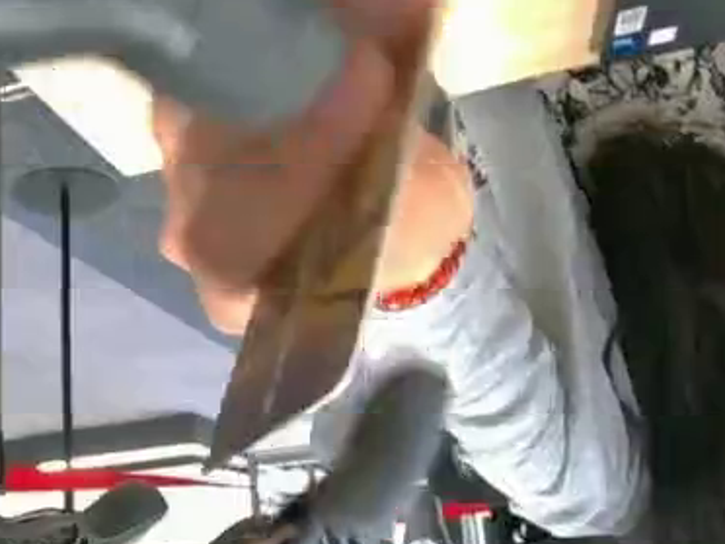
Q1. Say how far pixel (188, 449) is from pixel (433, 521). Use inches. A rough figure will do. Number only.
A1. 143

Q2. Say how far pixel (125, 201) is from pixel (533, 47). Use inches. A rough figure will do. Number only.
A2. 76

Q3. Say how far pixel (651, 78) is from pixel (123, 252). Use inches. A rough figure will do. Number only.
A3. 84

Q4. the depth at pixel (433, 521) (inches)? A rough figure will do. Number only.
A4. 74

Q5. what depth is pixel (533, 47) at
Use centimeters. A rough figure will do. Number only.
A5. 59

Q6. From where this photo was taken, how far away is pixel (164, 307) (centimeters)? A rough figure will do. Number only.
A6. 326

